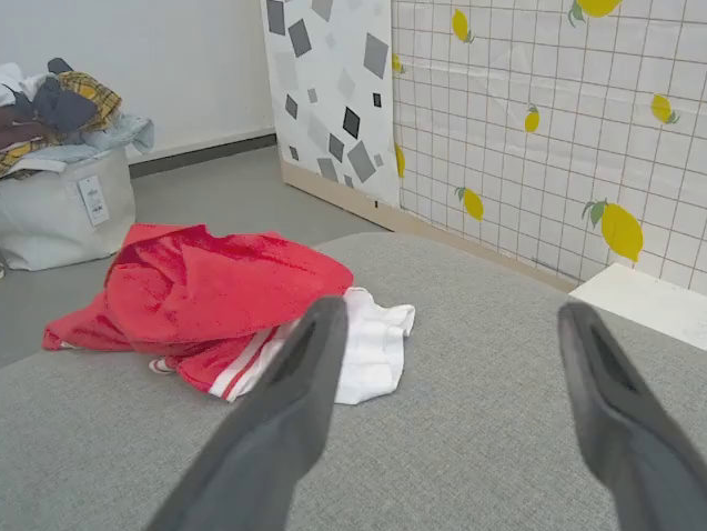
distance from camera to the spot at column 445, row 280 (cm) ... 47.6
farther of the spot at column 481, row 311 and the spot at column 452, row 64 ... spot at column 452, row 64
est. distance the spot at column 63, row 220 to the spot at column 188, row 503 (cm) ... 143.9
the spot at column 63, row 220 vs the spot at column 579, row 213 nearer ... spot at column 579, row 213
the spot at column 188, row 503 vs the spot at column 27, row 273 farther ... spot at column 27, row 273
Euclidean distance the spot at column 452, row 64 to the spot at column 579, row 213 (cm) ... 39.1
